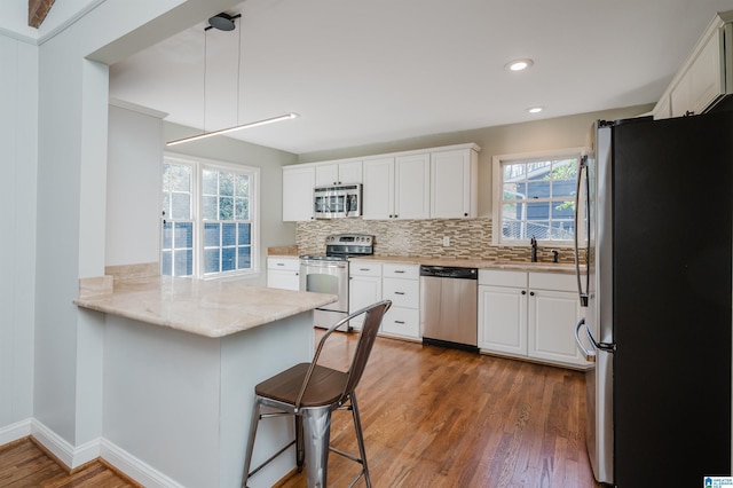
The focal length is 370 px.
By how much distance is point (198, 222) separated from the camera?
445cm

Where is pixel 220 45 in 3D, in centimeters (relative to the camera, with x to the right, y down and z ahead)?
(-96, -131, 242)

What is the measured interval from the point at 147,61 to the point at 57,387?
2.19 meters

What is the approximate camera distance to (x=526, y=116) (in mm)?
3816

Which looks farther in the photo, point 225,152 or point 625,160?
point 225,152

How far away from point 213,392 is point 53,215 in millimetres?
1469

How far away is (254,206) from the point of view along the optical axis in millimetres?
5156

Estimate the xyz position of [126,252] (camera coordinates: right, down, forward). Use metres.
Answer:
(-1.65, 0.06, 2.54)

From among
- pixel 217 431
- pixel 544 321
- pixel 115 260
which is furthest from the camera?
pixel 544 321

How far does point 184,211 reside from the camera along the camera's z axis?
4.37m

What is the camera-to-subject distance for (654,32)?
7.24ft

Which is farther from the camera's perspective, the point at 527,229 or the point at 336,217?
the point at 336,217

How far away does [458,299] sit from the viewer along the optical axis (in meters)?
3.79

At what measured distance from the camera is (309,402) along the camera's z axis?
4.63 ft

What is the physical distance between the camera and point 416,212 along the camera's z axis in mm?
4375

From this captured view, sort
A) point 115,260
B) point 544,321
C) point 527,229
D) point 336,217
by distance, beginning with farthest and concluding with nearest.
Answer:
point 336,217, point 527,229, point 544,321, point 115,260

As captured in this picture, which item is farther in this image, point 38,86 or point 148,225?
point 148,225

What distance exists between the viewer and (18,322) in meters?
2.15

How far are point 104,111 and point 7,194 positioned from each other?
0.75 m

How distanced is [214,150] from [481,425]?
413 centimetres

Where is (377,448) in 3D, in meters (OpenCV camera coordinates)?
(0.06, 1.16, 2.09)

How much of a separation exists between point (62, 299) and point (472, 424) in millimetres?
2522

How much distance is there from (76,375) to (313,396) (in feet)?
4.52
